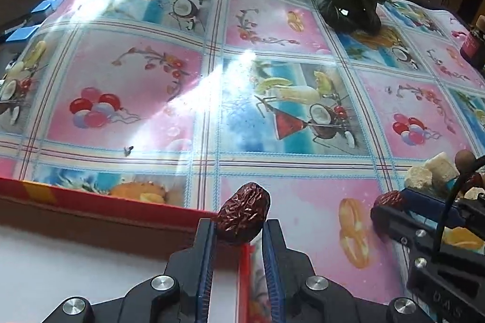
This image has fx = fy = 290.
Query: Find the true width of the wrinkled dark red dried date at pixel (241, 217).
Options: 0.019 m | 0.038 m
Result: 0.019 m
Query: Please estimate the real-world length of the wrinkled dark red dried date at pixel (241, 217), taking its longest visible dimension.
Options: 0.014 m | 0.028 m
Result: 0.028 m
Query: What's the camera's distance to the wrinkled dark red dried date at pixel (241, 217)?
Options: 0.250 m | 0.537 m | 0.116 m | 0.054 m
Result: 0.116 m
